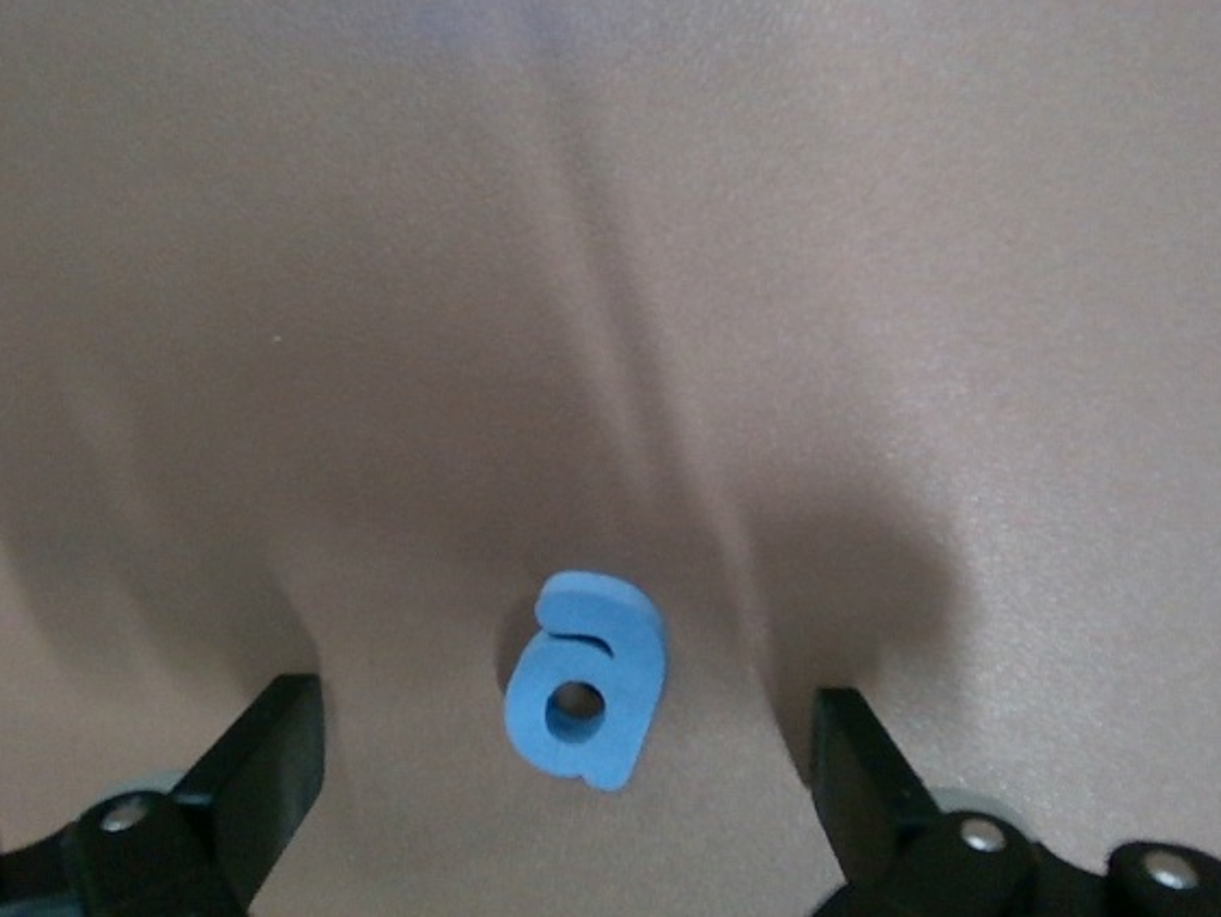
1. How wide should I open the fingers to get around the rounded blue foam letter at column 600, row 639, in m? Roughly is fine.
0.02 m
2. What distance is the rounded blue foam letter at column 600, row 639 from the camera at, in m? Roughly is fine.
0.14 m
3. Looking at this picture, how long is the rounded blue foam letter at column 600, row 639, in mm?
34 mm
